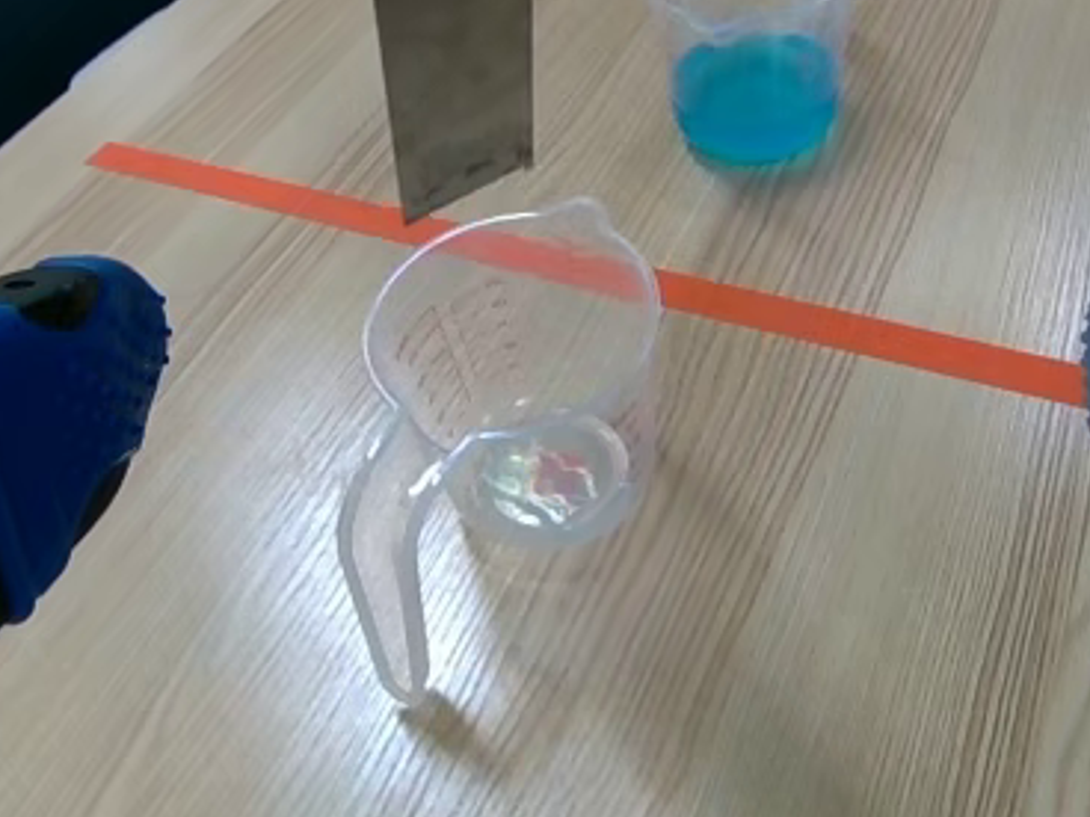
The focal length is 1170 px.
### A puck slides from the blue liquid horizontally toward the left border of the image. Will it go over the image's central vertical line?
Yes

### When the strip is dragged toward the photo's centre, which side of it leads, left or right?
Left

